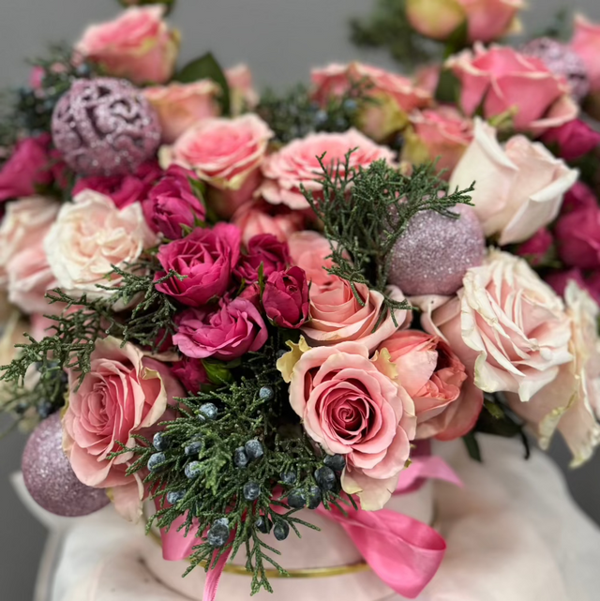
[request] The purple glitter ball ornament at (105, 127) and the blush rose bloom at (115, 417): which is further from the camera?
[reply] the purple glitter ball ornament
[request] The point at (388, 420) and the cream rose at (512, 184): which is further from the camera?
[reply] the cream rose at (512, 184)
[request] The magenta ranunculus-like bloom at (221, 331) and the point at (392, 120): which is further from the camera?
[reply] the point at (392, 120)
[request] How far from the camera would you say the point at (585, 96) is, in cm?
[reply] approx. 60.3 centimeters
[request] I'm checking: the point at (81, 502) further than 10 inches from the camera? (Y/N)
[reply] Y
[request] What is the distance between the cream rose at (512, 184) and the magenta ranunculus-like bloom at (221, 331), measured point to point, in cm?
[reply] approx. 17.1 centimeters
